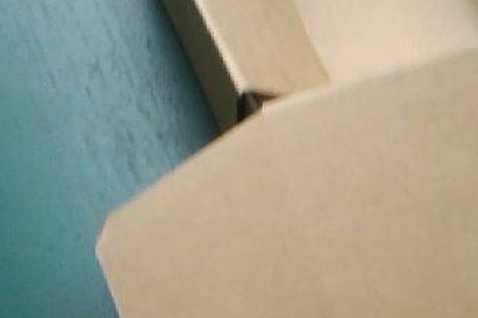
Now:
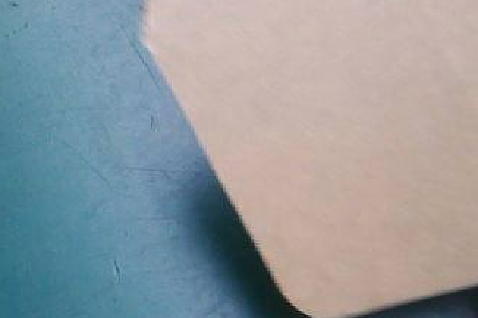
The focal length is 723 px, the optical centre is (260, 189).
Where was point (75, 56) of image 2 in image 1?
[105, 297]
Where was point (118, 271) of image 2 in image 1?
out of view
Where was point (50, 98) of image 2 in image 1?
out of view
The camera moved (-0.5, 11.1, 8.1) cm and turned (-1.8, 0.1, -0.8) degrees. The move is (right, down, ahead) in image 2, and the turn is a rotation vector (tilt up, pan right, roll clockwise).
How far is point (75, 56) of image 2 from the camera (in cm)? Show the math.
In image 1: (105, 297)
Lens distortion: small
Corrected for the turn = (105, 297) rotated by (1.8, -0.1, 0.8) degrees = (103, 272)
Disparity in y = 272 - 56 = 216 px
Pixels from centre = 272 - 189 = 83 px
Depth = (focal length · move down - pixels from centre · move ahead) / disparity = (723 · 11.1 - 83 · 8.1) / 216 = (8025.3 - 672.3) / 216 = 7353 / 216 = 34.0 cm
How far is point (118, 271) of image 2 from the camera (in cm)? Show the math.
In image 1: out of view, so can't triangulate
Depth by eye ≈ 31.0 cm
